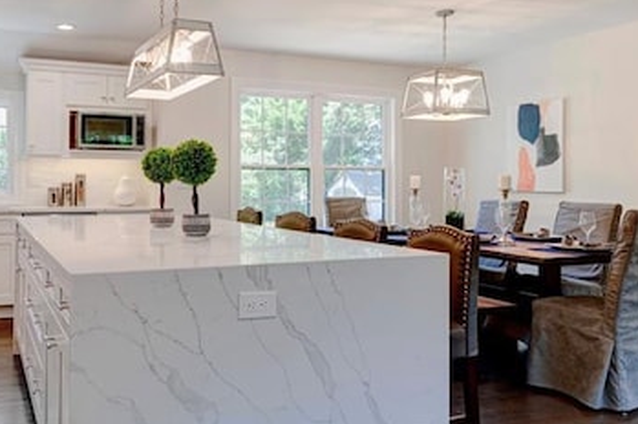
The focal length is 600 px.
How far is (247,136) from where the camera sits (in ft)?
19.8

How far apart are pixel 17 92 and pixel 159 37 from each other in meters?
3.17

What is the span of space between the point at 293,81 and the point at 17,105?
109 inches

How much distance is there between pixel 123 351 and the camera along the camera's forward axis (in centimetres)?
160

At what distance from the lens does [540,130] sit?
19.7 feet

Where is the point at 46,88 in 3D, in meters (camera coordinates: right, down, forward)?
(-2.49, -1.13, 5.09)

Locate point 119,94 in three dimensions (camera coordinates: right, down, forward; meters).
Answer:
(-1.89, -1.12, 5.39)

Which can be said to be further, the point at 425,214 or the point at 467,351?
the point at 425,214

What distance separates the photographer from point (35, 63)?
500cm

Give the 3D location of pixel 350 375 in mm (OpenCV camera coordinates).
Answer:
(88, 519, 1982)

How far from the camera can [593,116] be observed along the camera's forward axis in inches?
218

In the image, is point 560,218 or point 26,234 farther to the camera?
point 560,218

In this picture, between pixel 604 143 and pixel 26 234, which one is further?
pixel 604 143

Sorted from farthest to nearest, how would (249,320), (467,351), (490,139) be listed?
(490,139), (467,351), (249,320)

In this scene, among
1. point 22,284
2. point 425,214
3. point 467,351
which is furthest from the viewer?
point 425,214

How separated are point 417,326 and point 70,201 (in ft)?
13.9

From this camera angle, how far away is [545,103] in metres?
5.93

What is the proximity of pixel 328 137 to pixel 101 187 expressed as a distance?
2.49 metres

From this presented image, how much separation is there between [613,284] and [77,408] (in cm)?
288

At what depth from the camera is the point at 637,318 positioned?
3519 millimetres

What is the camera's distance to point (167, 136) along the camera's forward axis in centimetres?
550

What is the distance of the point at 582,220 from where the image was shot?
4.75 m

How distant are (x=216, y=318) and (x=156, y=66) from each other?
5.41 feet
